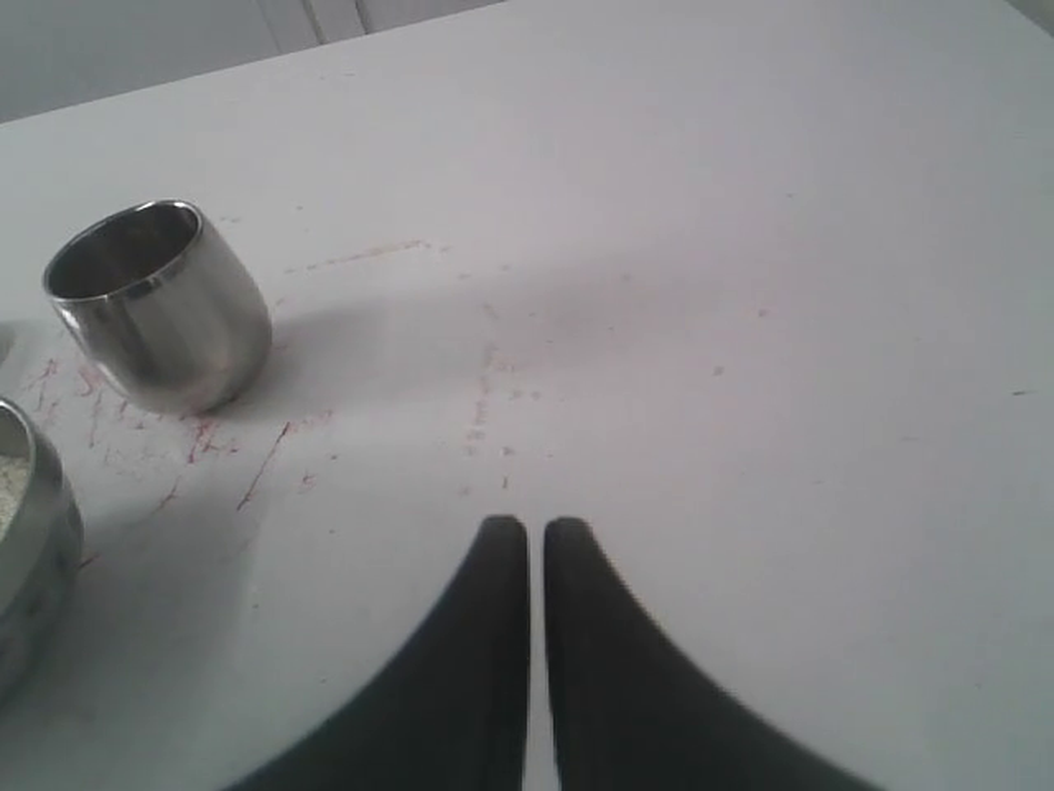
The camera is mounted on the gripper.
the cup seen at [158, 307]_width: 7 cm
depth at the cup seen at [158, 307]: 33 cm
